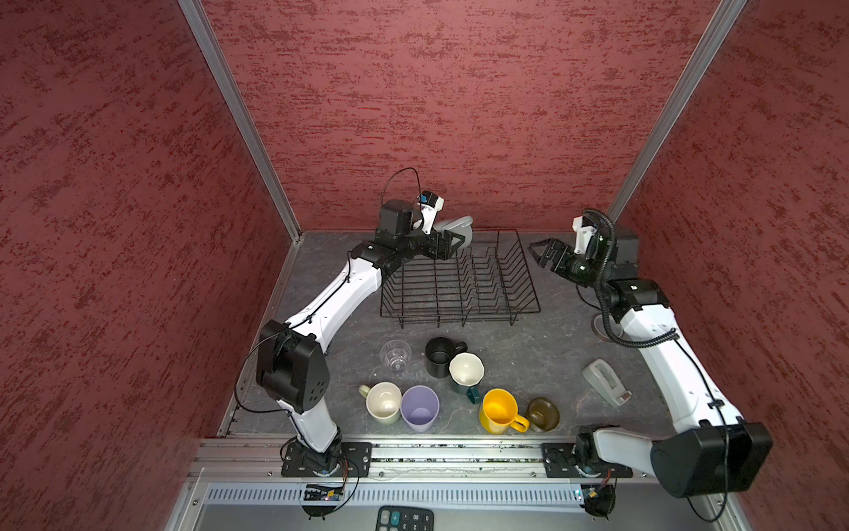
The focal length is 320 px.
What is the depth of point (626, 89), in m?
0.869
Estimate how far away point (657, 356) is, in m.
0.483
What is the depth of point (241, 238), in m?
0.928
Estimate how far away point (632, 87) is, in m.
0.869
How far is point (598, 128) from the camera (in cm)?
95.5
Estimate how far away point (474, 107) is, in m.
0.893
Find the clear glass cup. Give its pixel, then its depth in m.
(395, 356), 0.915 m
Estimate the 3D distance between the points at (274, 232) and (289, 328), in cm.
77.2
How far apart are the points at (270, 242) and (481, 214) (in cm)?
75.7
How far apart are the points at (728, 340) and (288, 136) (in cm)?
127.8
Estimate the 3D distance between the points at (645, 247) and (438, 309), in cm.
69.3
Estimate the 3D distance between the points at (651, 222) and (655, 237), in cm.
5.6
